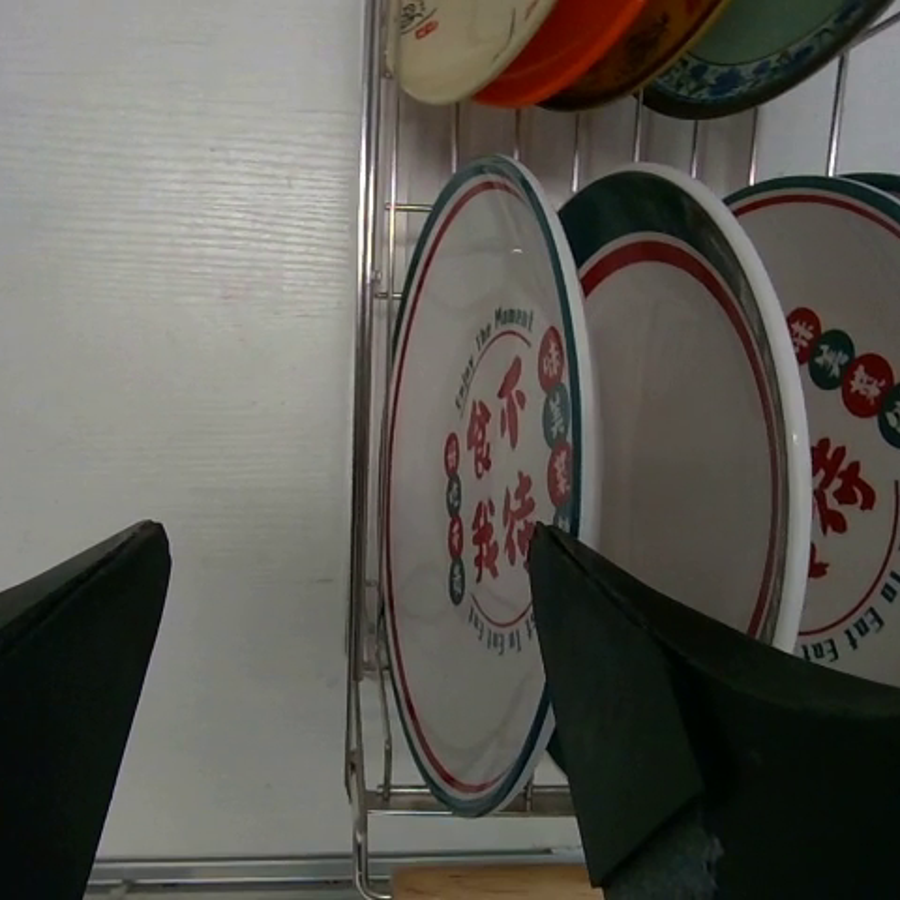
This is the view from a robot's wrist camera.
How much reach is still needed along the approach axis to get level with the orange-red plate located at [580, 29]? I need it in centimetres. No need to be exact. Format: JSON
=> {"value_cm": 16}
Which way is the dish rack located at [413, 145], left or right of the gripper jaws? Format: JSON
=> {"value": "right"}
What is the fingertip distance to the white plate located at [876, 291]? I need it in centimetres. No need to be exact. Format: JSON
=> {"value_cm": 16}
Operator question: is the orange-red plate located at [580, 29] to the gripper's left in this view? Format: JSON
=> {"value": false}
